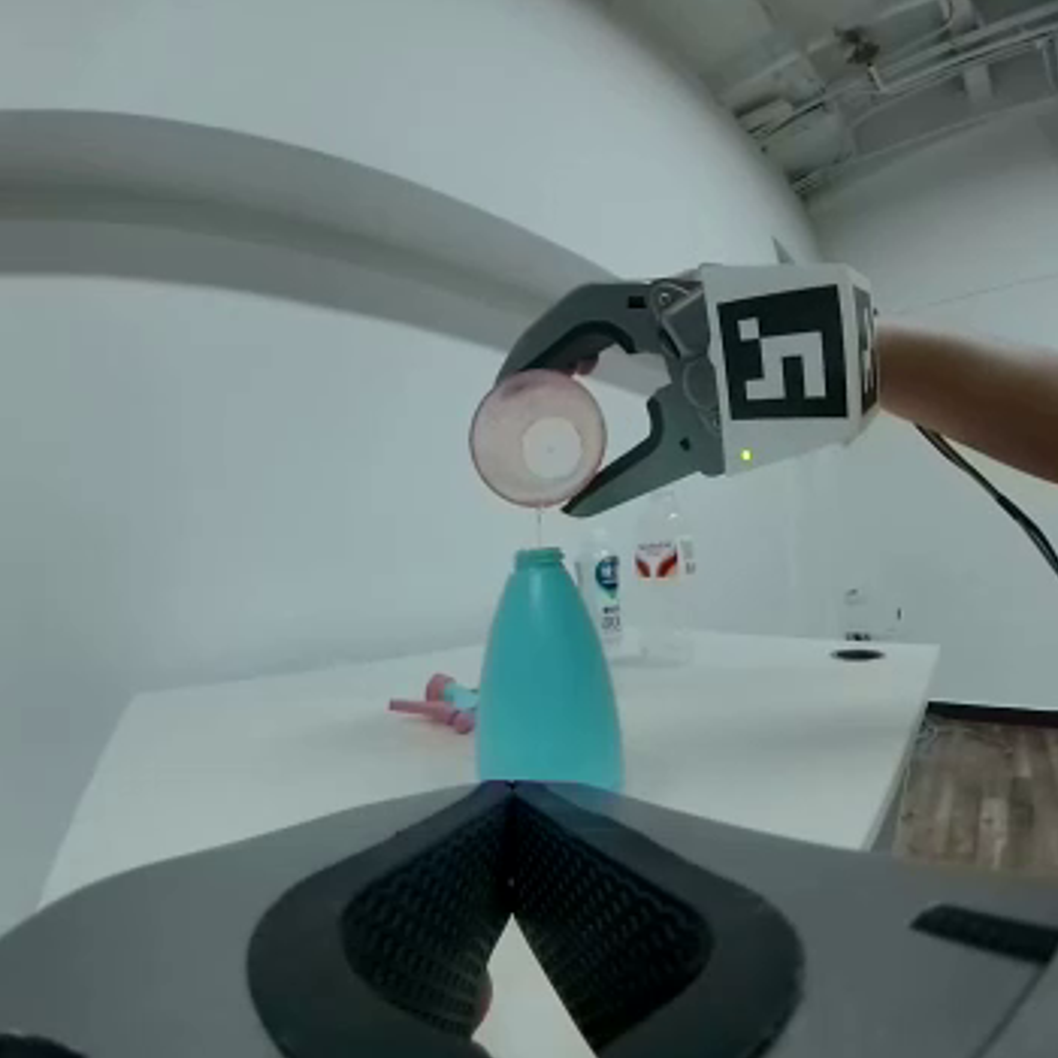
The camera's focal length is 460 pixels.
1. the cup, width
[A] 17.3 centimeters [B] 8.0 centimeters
[B]
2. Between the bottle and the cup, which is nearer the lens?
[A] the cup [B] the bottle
[B]
